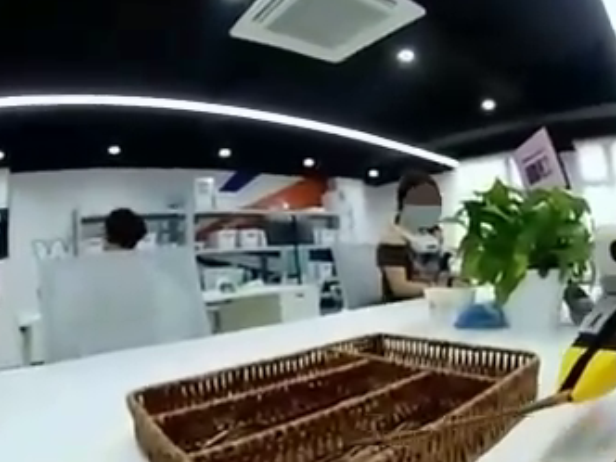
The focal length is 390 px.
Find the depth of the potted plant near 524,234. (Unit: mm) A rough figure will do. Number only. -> 673
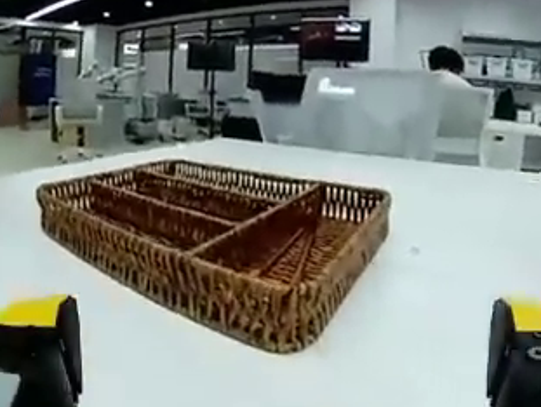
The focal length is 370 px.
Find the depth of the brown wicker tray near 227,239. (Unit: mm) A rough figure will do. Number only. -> 298
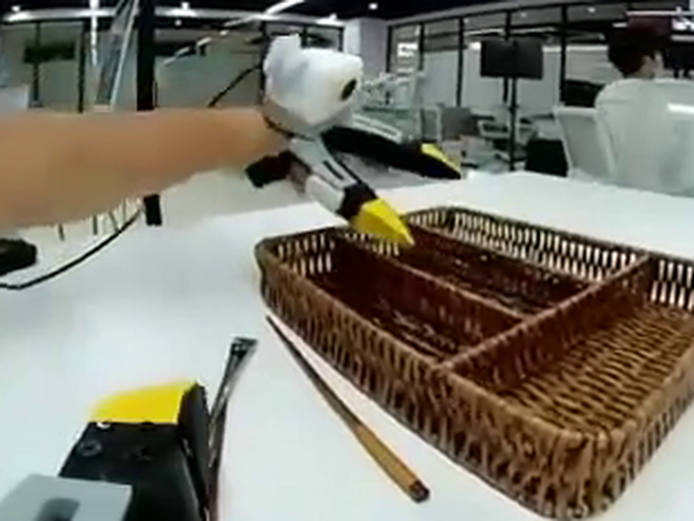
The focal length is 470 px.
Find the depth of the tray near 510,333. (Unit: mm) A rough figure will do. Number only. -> 258
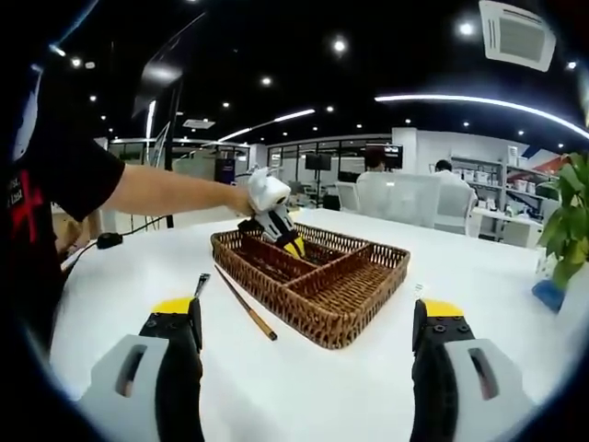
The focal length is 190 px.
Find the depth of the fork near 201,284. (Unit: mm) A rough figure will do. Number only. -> 287
